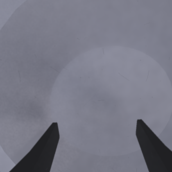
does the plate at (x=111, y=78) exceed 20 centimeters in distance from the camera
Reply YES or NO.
NO

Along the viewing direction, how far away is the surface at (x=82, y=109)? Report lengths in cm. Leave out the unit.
10.3

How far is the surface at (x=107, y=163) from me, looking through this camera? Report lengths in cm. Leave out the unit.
11.6

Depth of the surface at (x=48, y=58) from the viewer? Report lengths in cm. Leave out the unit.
8.7

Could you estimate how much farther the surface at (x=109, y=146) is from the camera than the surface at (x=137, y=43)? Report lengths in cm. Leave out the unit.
3.1

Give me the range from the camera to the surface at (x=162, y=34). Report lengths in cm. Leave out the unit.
7.4

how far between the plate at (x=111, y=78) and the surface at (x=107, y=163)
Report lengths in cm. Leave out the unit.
7.8

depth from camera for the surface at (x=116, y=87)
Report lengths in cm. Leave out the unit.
9.4

